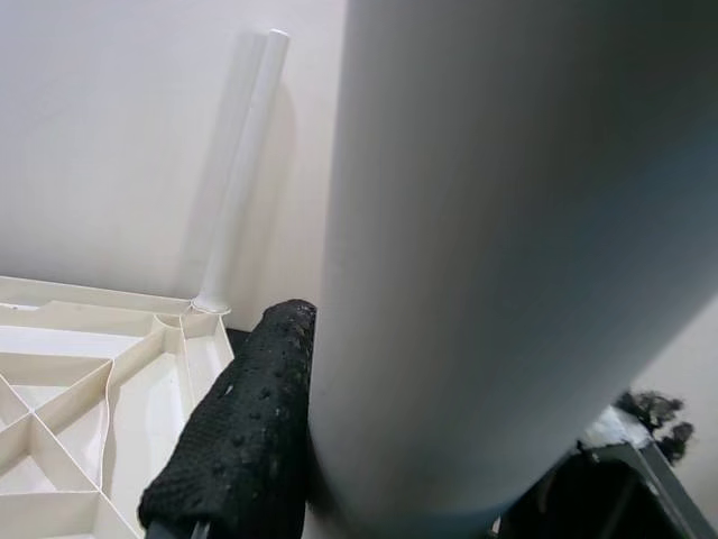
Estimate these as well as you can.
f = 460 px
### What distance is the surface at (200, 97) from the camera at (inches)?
22.7 in

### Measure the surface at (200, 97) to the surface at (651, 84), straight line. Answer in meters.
0.618 m

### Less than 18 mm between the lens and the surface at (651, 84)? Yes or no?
no

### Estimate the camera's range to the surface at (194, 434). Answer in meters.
0.060 m

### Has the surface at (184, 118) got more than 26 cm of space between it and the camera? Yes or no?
yes

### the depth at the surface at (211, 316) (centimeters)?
63.3 cm

